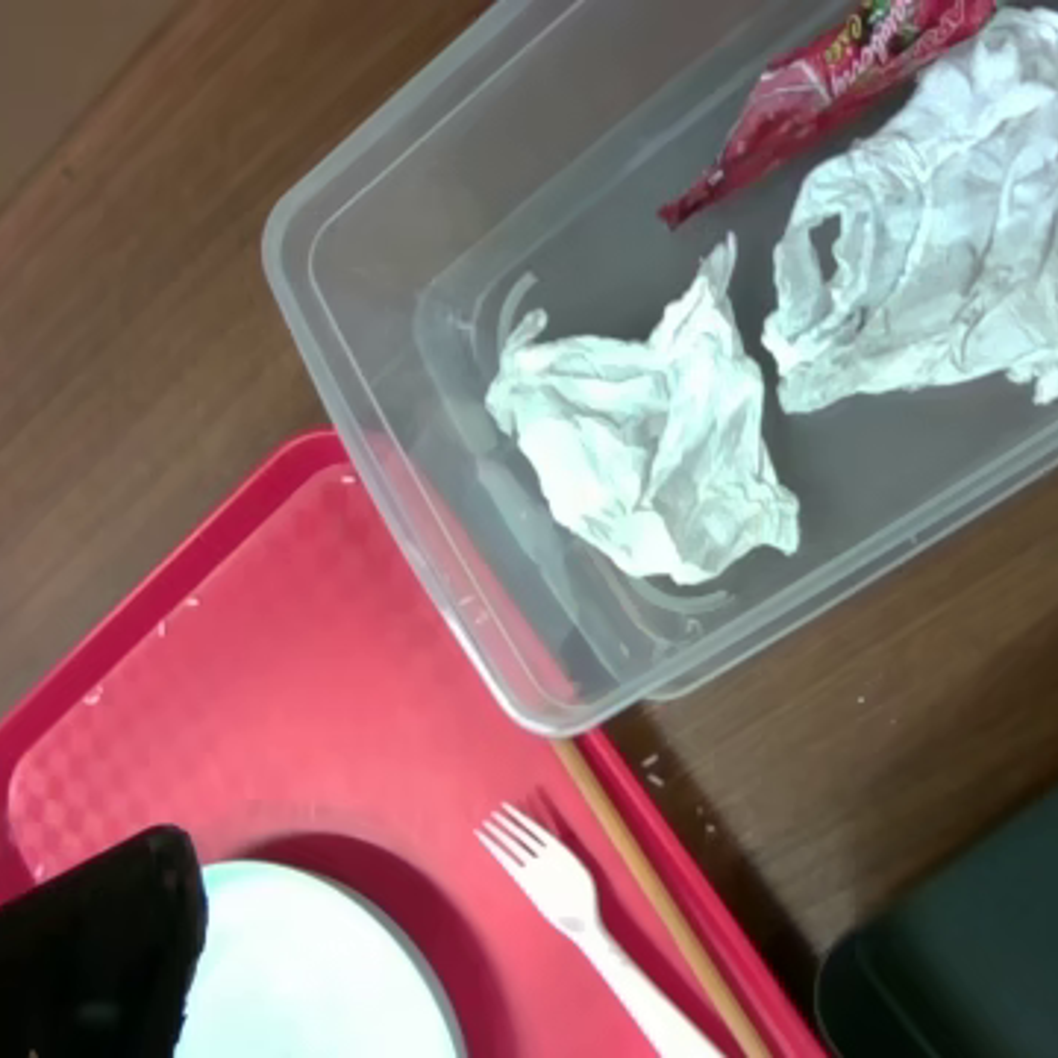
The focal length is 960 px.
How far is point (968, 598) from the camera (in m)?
0.322
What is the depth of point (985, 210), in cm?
30.6
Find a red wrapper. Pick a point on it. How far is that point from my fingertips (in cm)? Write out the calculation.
Where the fingertips would meet: pixel (656, 875), depth ≈ 9.5 cm
Red wrapper: pixel (815, 107), depth ≈ 31.6 cm
Forward = object depth - fingertip depth = 31.6 - 9.5 = 22.1 cm
Right of the fingertips ≈ 5.2 cm
Down from the fingertips ≈ -17.4 cm
Distance = √(forward² + right² + down²) = √(22.1² + 5.2² + (-17.4)²) = 28.6 cm
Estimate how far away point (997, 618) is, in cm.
31.9
